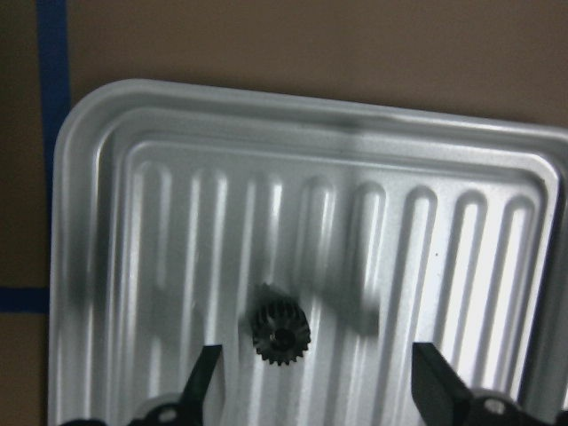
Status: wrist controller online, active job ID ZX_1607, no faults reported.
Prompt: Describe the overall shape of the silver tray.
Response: rectangular with rounded corners

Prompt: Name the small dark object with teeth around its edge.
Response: a gear

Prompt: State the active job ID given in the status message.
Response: ZX_1607

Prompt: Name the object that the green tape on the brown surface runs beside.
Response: The tape is blue, not green; it runs beside the metal tray.

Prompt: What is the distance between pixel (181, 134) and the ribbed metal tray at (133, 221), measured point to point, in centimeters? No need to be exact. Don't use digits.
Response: Four centimetres

